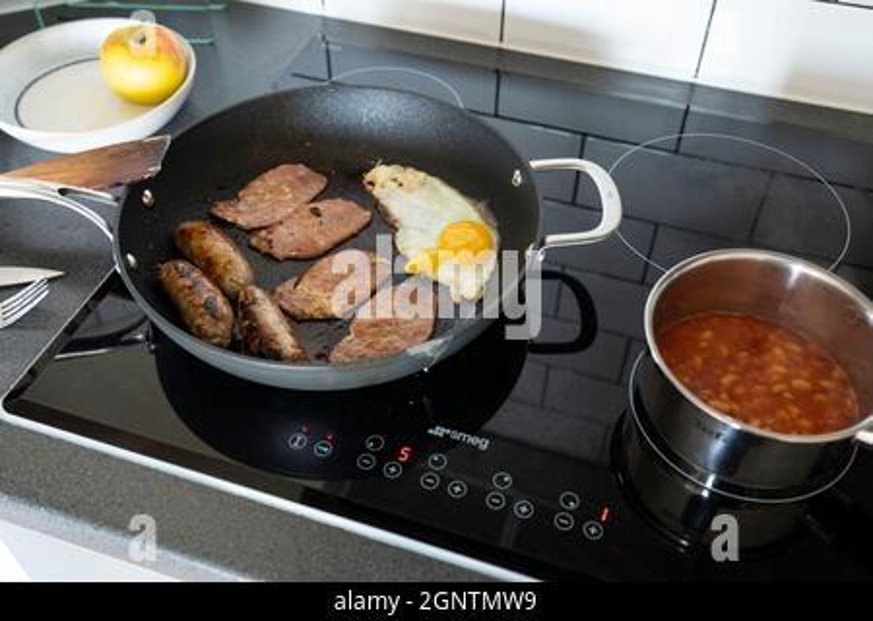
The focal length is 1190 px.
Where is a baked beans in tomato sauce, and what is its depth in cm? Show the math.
Position in the image: (759, 373)
Edges: (658, 334), (860, 414)
Size in the image = √((860 − 658)² + (414 − 334)²) = 217 px
Physical size ≈ 13.6 cm
Depth = focal length × physical size ÷ size in the image = 1190 × 13.6 ÷ 217 = 74.6 cm
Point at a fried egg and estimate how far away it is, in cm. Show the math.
Position in the image: (437, 229)
Edges: (379, 165), (485, 282)
Size in the image = √((485 − 379)² + (282 − 165)²) = 158 px
Physical size ≈ 12.1 cm
Depth = focal length × physical size ÷ size in the image = 1190 × 12.1 ÷ 158 = 91.1 cm
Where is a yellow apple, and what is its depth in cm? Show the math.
Position in the image: (144, 63)
Edges: (101, 53), (185, 70)
Size in the image = √((185 − 101)² + (70 − 53)²) = 86 px
Physical size ≈ 6.8 cm
Depth = focal length × physical size ÷ size in the image = 1190 × 6.8 ÷ 86 = 94.1 cm
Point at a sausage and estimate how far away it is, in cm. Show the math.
Position in the image: (198, 301)
Edges: (167, 262), (229, 342)
Size in the image = √((229 − 167)² + (342 − 262)²) = 101 px
Physical size ≈ 6.9 cm
Depth = focal length × physical size ÷ size in the image = 1190 × 6.9 ÷ 101 = 81.3 cm
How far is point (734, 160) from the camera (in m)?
0.94
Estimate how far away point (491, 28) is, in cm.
104.1
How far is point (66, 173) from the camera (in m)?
0.83
